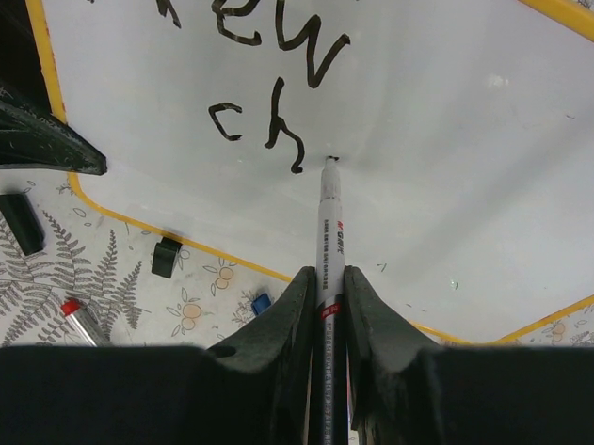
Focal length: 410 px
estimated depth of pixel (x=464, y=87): 141 mm.
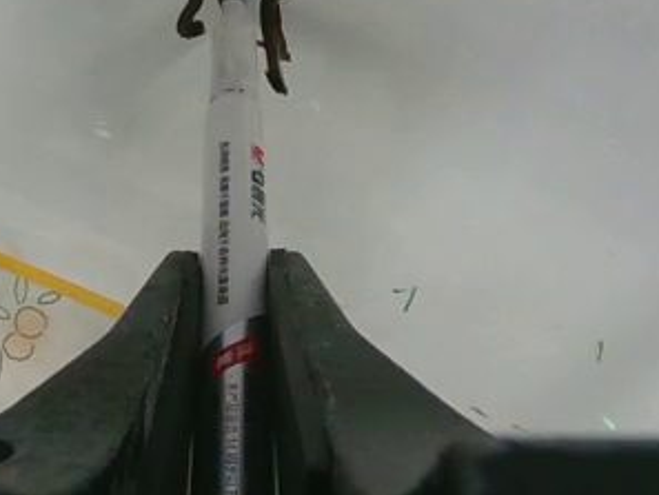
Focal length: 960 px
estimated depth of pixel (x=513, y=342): 238 mm.
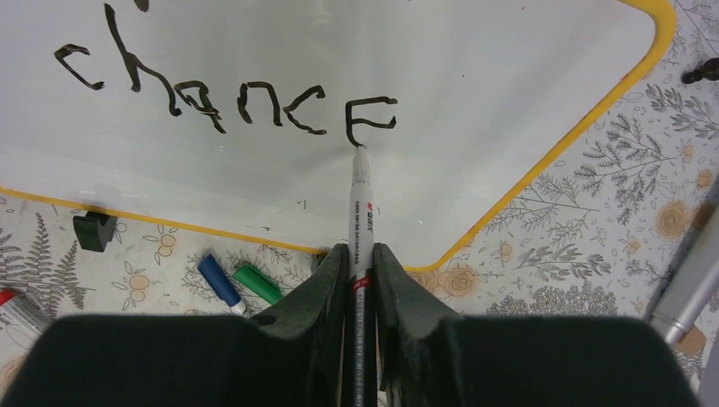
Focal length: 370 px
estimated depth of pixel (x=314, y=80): 152 mm.
